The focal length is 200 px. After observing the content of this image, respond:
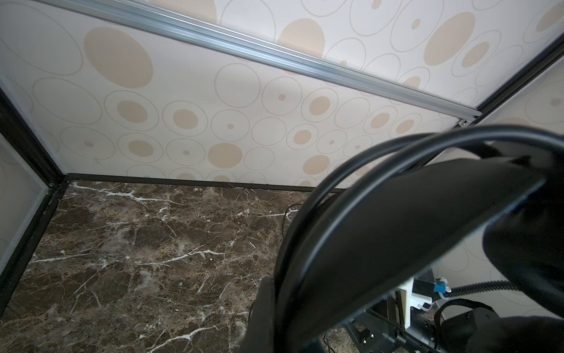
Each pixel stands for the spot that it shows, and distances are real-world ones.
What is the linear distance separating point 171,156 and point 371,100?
59.4 centimetres

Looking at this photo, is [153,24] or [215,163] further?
[215,163]

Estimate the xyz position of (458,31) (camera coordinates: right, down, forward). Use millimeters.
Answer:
(406, -307, 447)

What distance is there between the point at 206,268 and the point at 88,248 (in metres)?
0.27

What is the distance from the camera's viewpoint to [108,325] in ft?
1.29

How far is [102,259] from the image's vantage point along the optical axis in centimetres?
45.0

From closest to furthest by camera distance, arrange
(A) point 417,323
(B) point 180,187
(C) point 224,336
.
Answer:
(A) point 417,323
(C) point 224,336
(B) point 180,187

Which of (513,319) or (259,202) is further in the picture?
(259,202)

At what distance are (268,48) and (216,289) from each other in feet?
1.72

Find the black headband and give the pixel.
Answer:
(397, 232)

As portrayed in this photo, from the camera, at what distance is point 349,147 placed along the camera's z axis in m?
0.70

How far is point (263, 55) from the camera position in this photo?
38.6 centimetres

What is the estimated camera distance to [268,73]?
1.471 ft

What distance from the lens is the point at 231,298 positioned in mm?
490

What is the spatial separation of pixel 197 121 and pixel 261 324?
0.52 metres

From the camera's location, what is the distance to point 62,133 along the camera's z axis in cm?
46.1

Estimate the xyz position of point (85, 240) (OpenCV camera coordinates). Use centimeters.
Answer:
(-45.2, 14.0, 45.9)

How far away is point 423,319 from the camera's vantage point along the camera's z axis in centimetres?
31.1
